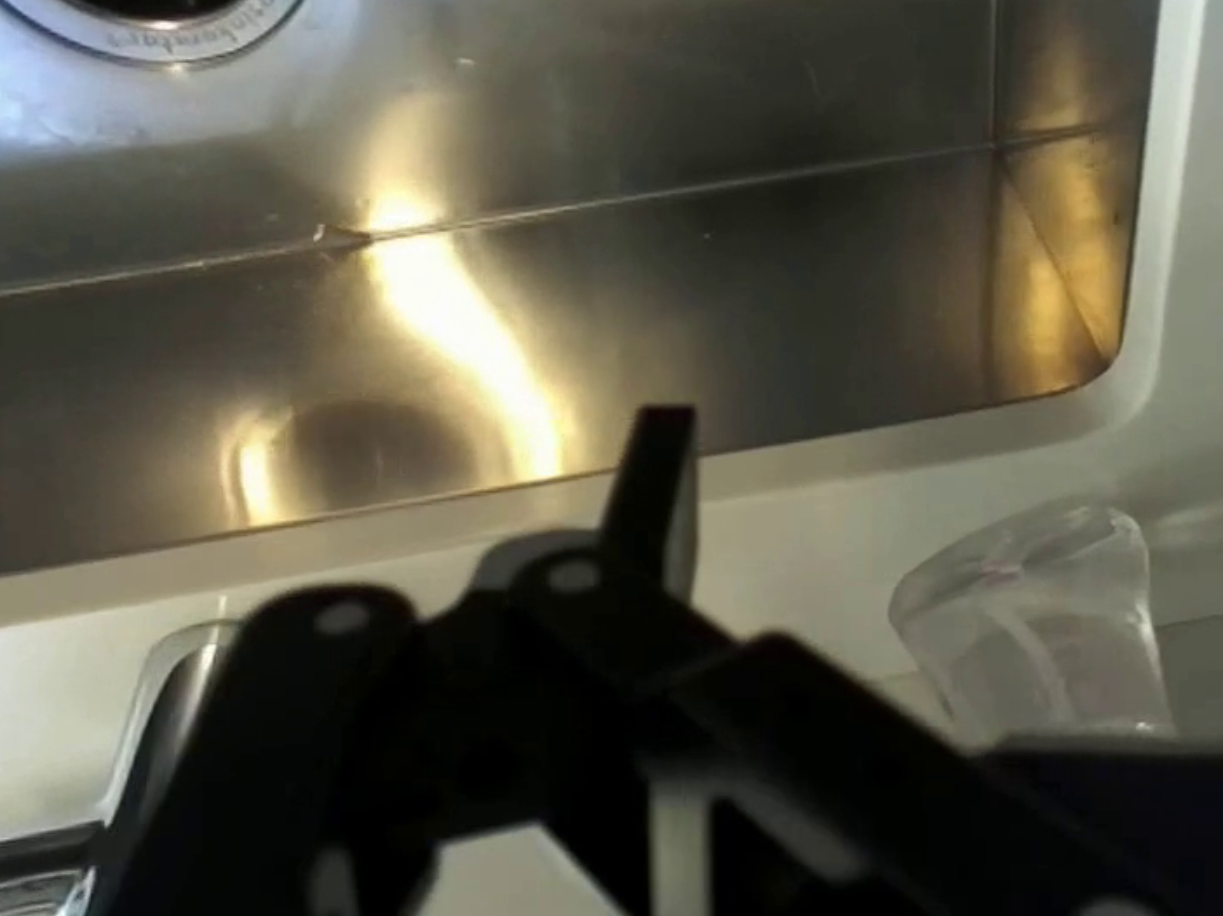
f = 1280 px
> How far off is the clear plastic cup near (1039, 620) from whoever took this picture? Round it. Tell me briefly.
The z-distance from the camera to the clear plastic cup near (1039, 620) is 0.38 meters.
